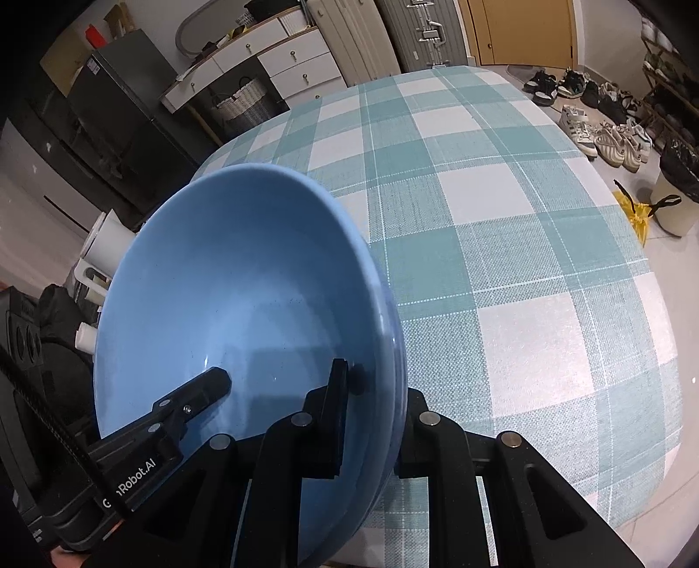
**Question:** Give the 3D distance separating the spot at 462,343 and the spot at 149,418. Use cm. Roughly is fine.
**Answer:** 19 cm.

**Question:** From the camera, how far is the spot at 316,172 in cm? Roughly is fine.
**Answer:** 31 cm.

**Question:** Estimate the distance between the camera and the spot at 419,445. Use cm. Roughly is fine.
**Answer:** 7 cm.

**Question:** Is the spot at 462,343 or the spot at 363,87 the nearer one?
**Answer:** The spot at 462,343.

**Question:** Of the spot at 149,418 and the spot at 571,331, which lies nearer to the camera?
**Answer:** The spot at 149,418.

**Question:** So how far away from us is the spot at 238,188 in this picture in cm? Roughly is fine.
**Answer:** 11 cm.

